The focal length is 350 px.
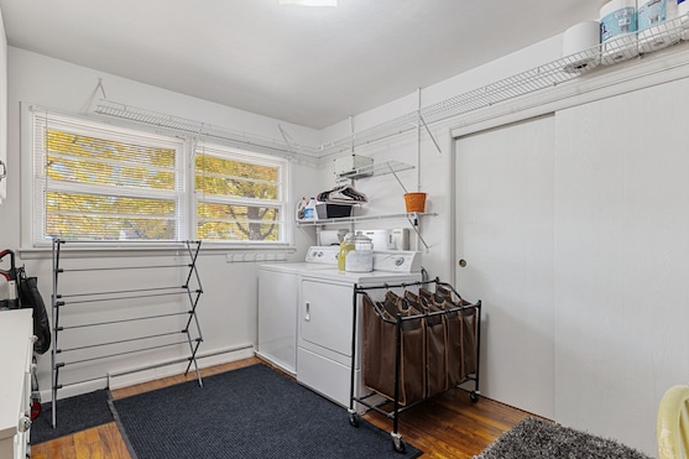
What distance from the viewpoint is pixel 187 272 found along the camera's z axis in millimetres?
2946

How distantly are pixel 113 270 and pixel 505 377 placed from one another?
9.59ft

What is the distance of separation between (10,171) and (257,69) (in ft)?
5.76

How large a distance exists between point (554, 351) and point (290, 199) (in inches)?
103

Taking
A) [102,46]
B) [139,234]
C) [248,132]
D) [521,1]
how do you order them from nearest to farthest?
[521,1]
[102,46]
[139,234]
[248,132]

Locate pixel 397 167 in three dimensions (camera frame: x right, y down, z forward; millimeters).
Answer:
(446, -521, 3026)

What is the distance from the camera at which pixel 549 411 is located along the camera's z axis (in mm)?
2190

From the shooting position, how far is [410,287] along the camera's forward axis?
8.45 ft

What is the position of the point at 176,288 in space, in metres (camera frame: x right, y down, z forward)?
(-1.40, 0.50, 2.88)

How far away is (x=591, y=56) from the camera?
6.21 ft

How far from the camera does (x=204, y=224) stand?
10.3 feet

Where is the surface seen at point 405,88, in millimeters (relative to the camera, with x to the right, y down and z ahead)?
(483, -1132, 2897)

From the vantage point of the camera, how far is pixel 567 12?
1991 mm

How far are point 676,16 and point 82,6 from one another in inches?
116

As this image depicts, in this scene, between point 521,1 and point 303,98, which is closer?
point 521,1

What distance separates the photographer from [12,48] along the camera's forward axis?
2.27 metres

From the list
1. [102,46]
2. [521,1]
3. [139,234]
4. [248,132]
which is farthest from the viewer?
[248,132]

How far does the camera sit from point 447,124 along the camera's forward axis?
2730mm

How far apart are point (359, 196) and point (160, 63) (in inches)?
71.3

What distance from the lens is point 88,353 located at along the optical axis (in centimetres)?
248

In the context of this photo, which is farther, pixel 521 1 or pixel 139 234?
pixel 139 234

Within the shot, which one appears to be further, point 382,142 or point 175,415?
point 382,142

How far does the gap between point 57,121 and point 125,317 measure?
4.87ft
